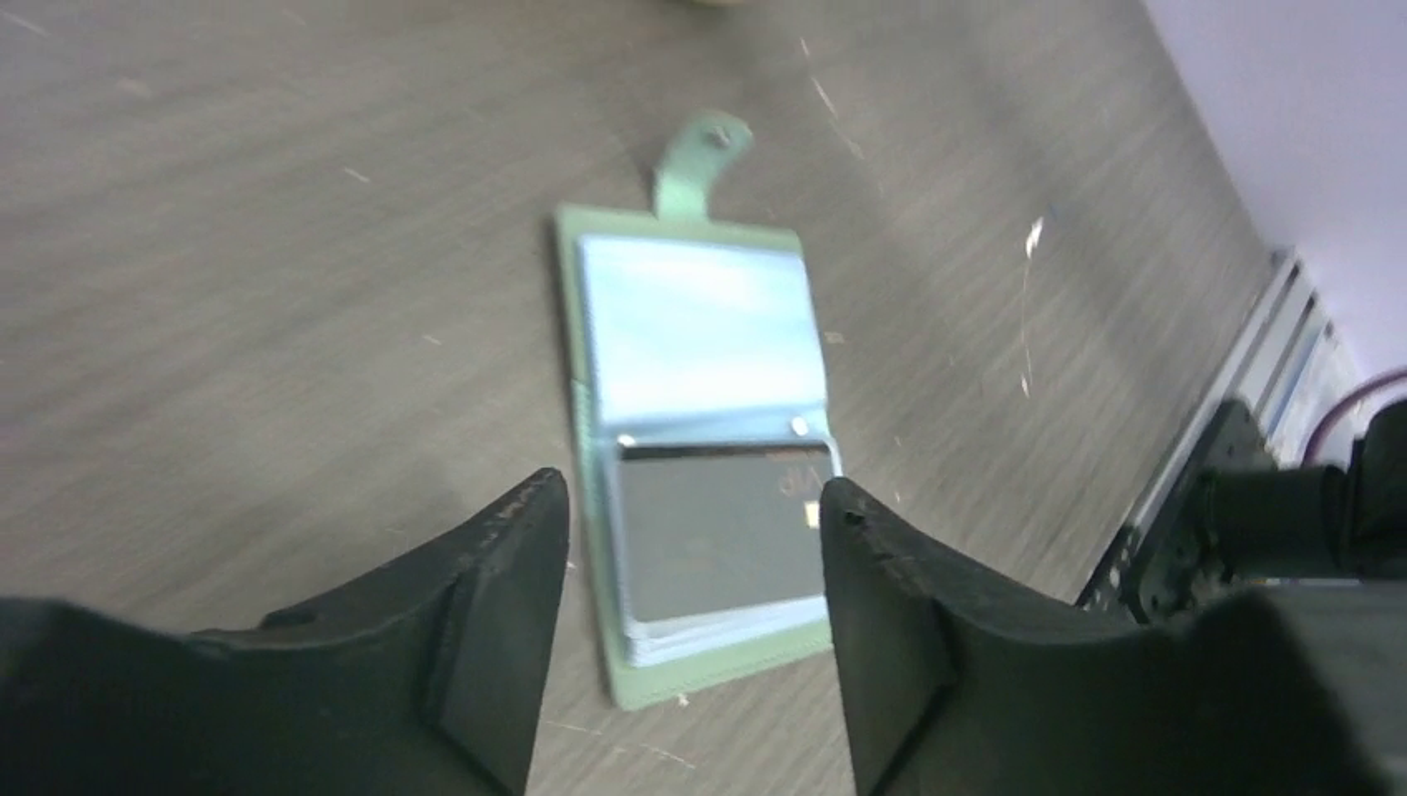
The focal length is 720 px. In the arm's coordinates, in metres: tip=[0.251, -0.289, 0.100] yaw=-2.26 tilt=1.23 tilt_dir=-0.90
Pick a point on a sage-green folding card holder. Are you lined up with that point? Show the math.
Sage-green folding card holder: at (730, 390)
Spot straight below the gripper: (552, 531)
Gap right in the picture: about 0.057 m
Gap up in the picture: about 0.051 m
Picture right, in the arm's axes = (cos(yaw), sin(yaw)) = (cos(-2.26), sin(-2.26)) = (-0.636, -0.772)
Picture up, in the arm's axes = (-sin(yaw), cos(yaw)) = (0.772, -0.636)
Move = gap right * picture right + gap up * picture up = 0.057 * (-0.636, -0.772) + 0.051 * (0.772, -0.636) = (0.003, -0.076) m
Target = tip + move = (0.251, -0.289) + (0.003, -0.076) = (0.254, -0.365) m
Length of the move = sqrt(0.003^2 + (-0.076)^2) = 0.076 m
Lined up (within 0.02 m)? 0.076 >= 0.02, so no
